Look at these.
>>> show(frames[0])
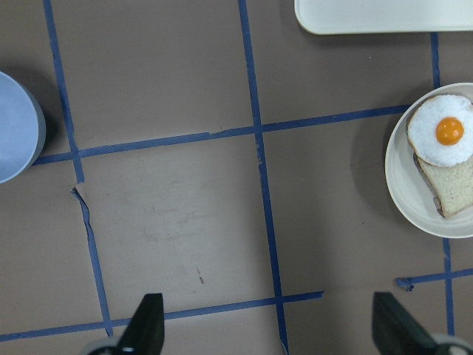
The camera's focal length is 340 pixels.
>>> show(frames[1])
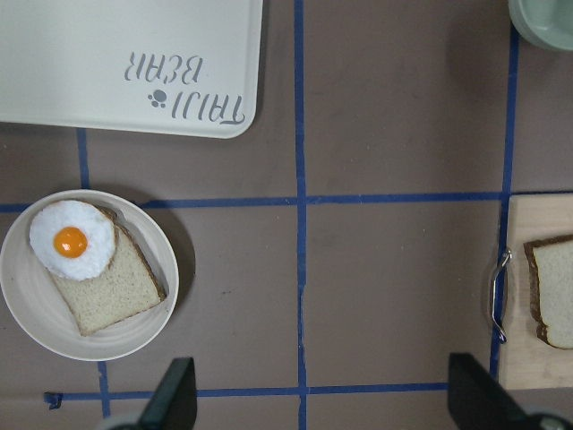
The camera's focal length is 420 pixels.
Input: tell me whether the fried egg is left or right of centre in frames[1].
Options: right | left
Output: left
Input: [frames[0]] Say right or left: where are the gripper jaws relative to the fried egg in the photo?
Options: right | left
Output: left
